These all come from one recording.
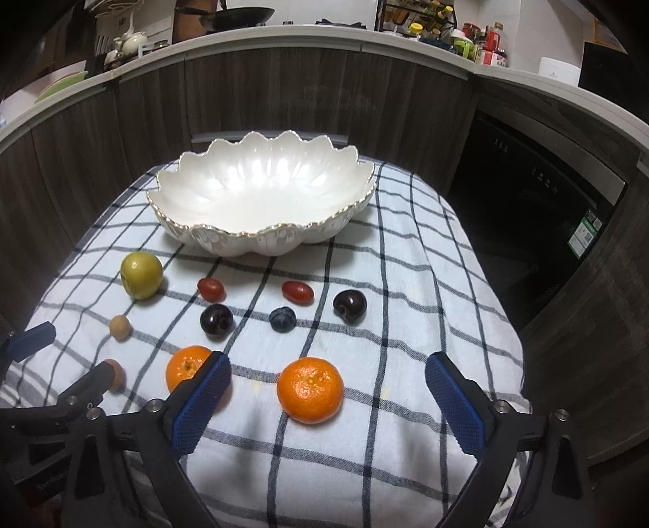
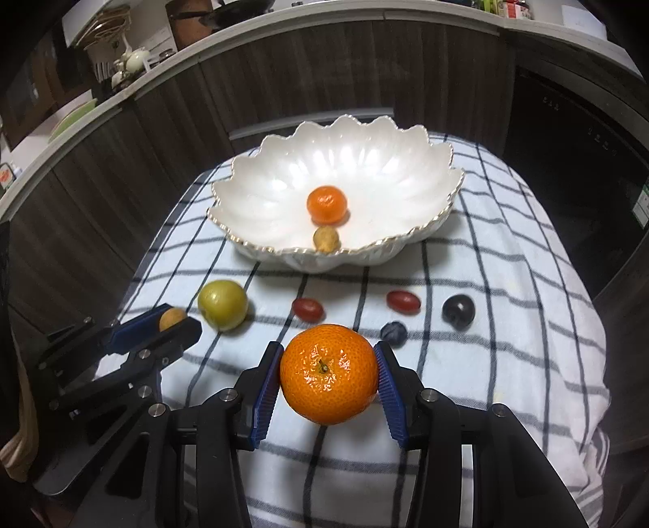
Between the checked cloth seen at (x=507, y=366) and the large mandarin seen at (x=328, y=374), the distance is 16.1 centimetres.
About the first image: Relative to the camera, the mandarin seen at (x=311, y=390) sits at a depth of 14.0 centimetres.
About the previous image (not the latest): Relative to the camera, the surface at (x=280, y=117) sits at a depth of 69.1 centimetres.
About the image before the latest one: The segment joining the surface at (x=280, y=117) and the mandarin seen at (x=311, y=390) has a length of 83.1 centimetres.
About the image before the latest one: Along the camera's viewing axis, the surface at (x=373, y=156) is 78.5 centimetres out.
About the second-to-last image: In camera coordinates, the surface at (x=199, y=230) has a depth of 18.0 centimetres.
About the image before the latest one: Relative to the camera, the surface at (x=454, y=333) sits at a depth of 20.4 centimetres.
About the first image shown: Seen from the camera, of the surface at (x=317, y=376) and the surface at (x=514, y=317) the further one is the surface at (x=514, y=317).
